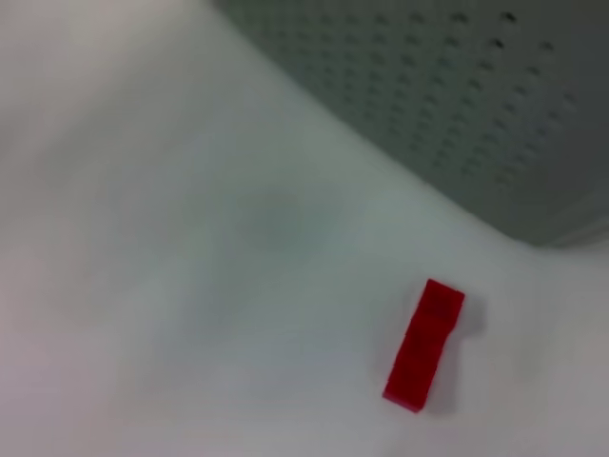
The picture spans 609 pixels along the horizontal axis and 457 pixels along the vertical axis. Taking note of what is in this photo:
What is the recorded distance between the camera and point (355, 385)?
0.234 m

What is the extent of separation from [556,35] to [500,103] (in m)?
0.035

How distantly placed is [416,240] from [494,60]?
0.118 m

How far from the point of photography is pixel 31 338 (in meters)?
0.248

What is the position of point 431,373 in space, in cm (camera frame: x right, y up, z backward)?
(4.7, -5.6, -22.7)

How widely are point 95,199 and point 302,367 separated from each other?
0.117 metres

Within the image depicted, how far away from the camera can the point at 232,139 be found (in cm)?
26.0

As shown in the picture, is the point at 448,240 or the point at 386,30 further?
the point at 448,240

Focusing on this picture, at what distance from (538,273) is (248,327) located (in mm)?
122

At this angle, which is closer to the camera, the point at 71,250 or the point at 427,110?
the point at 427,110

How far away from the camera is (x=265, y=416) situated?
234 millimetres

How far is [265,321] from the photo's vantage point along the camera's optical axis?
242mm

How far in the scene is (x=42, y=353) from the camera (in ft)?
0.807

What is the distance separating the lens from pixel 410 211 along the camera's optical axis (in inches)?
9.77

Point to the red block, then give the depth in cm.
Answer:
(424,345), 23.0 cm

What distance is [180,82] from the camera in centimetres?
26.8

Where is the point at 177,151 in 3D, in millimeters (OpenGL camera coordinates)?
(-60, 36, -261)

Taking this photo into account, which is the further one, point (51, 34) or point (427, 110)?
point (51, 34)
